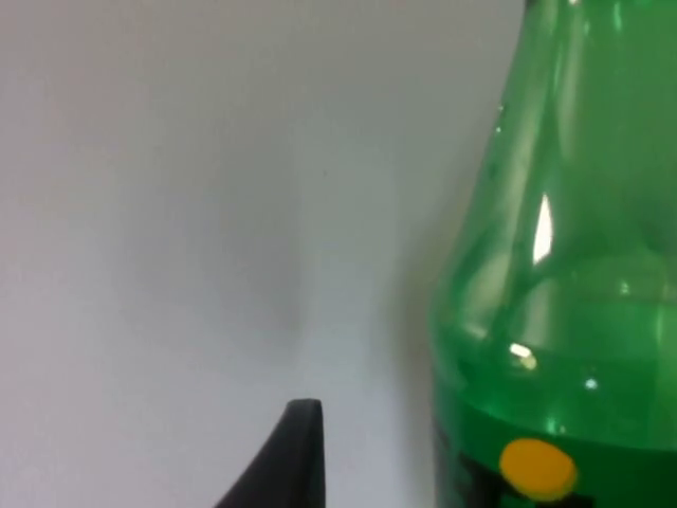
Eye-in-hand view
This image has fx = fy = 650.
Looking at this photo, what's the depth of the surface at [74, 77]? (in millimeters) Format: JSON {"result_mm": 131}
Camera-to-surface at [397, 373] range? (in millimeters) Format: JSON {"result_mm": 149}
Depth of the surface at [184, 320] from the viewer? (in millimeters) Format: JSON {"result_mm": 144}
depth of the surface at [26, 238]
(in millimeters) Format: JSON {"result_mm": 139}
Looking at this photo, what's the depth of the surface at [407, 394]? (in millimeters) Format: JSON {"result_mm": 150}
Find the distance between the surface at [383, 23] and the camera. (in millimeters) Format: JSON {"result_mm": 131}
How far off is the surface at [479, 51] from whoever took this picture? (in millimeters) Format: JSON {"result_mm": 133}
